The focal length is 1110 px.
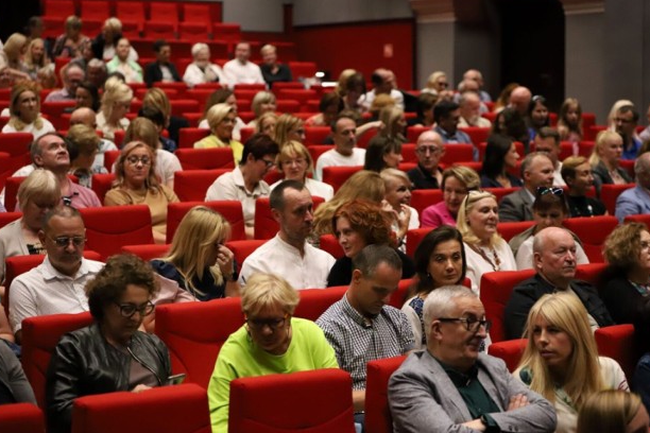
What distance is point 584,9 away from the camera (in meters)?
10.1

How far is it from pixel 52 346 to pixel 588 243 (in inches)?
106

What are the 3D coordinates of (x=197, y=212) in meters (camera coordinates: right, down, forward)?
(-0.43, -0.01, 3.74)

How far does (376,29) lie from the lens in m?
12.8

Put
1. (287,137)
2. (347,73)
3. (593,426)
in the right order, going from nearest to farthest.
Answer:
1. (593,426)
2. (287,137)
3. (347,73)

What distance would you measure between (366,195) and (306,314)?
119 centimetres

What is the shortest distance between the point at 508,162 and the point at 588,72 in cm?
470

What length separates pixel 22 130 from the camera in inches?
258

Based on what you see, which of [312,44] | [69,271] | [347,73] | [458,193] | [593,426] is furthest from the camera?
[312,44]

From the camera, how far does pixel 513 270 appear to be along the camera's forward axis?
14.4 ft

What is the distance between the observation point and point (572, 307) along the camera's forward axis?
3.06 m

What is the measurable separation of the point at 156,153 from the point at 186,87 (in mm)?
4226

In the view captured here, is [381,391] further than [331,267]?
No

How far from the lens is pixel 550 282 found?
3.84 metres

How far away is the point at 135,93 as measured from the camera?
9.35 m

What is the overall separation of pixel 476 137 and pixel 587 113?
2.69m

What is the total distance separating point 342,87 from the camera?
8.51 meters

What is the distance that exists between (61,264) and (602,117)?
736cm

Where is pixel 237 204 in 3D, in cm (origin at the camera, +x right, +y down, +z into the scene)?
(-39, -5, 491)

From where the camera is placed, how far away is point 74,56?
10.3m

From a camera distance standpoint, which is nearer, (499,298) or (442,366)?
(442,366)

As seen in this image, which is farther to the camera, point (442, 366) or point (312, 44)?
point (312, 44)

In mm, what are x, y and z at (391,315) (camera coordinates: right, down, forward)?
(198, 296, 3316)
